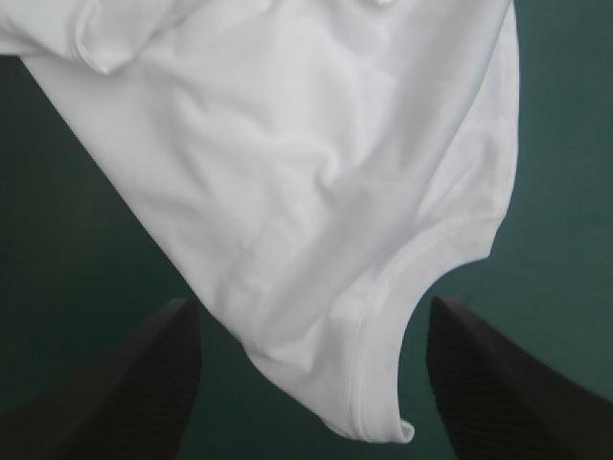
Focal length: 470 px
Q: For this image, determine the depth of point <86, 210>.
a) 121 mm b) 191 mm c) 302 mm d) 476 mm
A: c)
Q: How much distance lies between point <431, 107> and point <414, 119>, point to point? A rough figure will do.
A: 11 mm.
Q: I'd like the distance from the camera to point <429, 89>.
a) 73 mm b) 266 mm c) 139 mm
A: b)
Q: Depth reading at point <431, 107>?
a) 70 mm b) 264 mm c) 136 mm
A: b)
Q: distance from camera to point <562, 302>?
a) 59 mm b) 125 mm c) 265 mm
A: c)
